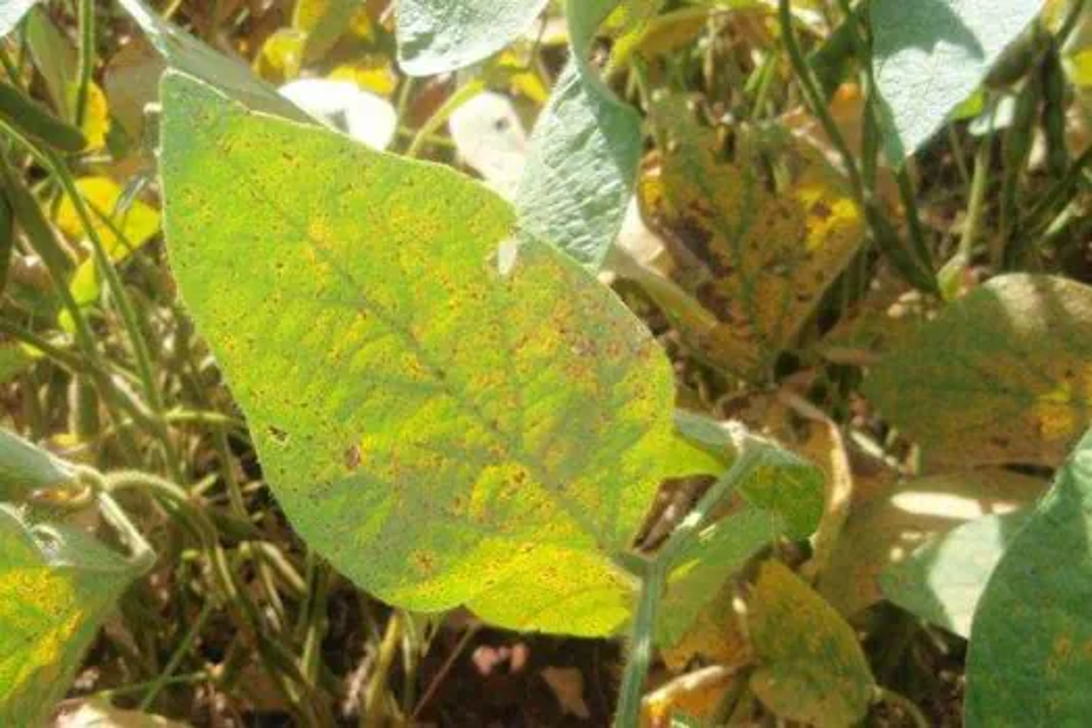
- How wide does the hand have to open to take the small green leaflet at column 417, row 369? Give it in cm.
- I'd put it at 5.4 cm.
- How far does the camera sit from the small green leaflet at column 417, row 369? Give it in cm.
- Estimated at 38.8 cm.
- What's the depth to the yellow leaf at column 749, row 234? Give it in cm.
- Maybe 55.7 cm.
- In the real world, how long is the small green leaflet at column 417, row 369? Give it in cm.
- It measures roughly 10.3 cm.
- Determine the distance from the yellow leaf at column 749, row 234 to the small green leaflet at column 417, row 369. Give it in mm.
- I get 183 mm.
